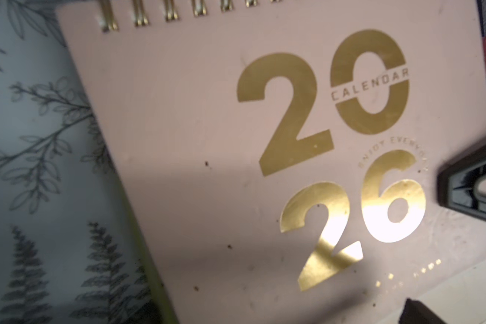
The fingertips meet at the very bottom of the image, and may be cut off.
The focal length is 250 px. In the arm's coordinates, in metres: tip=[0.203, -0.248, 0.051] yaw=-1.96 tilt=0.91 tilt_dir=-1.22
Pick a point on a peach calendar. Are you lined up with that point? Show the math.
Peach calendar: at (228, 151)
Spot straight below the gripper: (279, 312)
Error right in the image ≈ -0.027 m
Error up in the image ≈ 0.055 m
Image right, in the arm's axes = (cos(yaw), sin(yaw)) = (cos(-1.96), sin(-1.96)) = (-0.379, -0.925)
Image up, in the arm's axes = (-sin(yaw), cos(yaw)) = (0.925, -0.379)
Move = error right · image right + error up · image up = -0.027 · (-0.379, -0.925) + 0.055 · (0.925, -0.379) = (0.061, 0.004) m
Goal = tip + move = (0.203, -0.248) + (0.061, 0.004) = (0.264, -0.244) m
Distance to move = √(0.061² + 0.004²) = 0.061 m
Lined up (within 0.02 m)? 0.061 ≥ 0.02, so no
